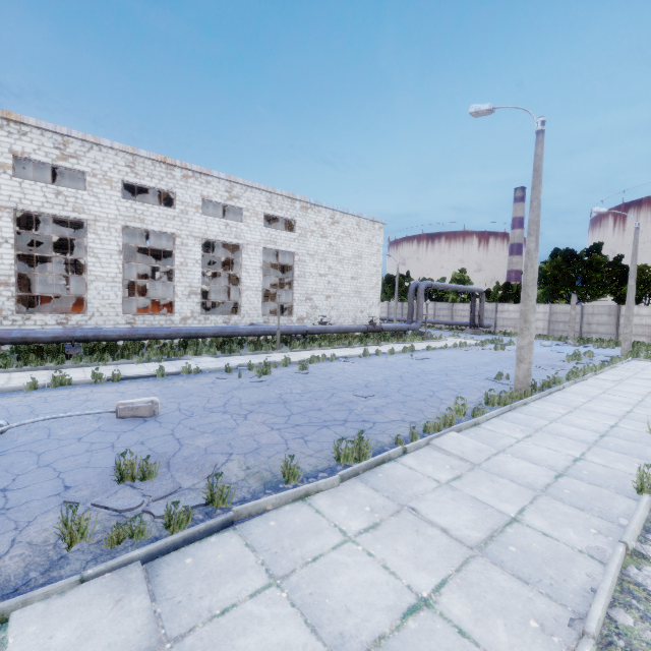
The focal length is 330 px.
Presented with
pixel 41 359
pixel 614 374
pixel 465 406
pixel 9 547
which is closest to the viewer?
pixel 9 547

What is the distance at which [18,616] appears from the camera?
2.68m

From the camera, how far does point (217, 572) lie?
129 inches

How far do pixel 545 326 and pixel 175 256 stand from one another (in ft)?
125

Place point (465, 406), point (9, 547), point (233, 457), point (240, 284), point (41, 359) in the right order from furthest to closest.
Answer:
point (240, 284)
point (41, 359)
point (465, 406)
point (233, 457)
point (9, 547)

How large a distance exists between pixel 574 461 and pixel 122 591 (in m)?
7.16

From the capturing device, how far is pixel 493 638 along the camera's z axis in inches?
107

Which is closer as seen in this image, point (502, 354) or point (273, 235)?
point (502, 354)

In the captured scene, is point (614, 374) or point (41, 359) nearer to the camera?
point (41, 359)

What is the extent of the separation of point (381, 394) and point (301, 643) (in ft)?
25.9

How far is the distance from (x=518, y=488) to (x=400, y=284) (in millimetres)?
50734

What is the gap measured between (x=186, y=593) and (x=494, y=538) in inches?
136

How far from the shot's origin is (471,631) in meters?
2.77

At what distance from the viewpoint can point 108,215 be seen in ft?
59.9

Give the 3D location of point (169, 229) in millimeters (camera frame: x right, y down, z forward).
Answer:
(-9714, -5980, 20250)

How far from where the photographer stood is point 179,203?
20.5 m

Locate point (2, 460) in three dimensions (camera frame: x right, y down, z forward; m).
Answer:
(-5.32, 2.22, 5.36)

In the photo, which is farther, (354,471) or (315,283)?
(315,283)

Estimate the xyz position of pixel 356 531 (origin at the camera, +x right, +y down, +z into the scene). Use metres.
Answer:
(0.38, 2.50, 3.95)

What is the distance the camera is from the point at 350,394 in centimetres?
1014

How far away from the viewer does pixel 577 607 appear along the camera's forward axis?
3027 millimetres

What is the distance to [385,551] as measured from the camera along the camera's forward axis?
364 centimetres

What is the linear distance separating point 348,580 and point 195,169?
75.7 ft
